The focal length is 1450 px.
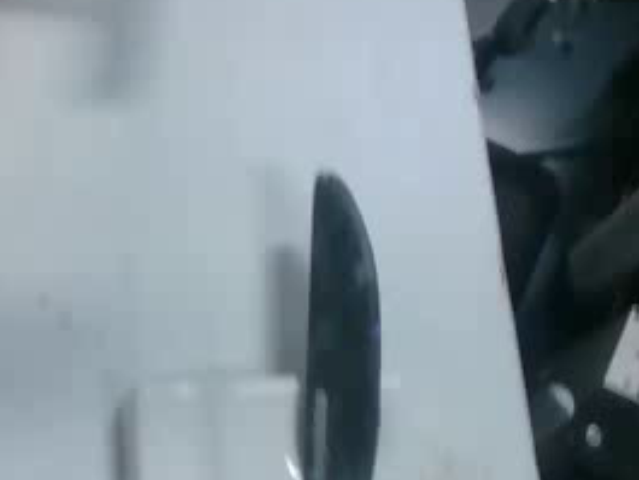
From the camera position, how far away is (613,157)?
839 mm

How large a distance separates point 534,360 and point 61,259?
481 millimetres

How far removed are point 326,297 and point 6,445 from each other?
0.091m

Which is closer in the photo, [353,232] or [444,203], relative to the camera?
[353,232]

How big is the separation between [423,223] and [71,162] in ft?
0.322

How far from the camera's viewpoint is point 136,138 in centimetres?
40.0

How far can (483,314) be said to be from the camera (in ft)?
1.327

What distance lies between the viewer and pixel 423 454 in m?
0.388

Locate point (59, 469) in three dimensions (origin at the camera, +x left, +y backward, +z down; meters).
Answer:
(0.067, -0.368, 0.059)

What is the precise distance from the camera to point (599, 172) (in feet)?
2.791

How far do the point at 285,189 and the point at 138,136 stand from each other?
0.043 m

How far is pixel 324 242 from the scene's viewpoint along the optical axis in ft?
1.231

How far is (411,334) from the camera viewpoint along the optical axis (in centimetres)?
39.9

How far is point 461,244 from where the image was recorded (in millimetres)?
410

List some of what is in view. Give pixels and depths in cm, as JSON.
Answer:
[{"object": "knife", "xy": [341, 471], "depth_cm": 36.3}]

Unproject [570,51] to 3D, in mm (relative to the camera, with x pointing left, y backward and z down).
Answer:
(-149, -920, -112)

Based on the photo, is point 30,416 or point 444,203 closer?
point 30,416
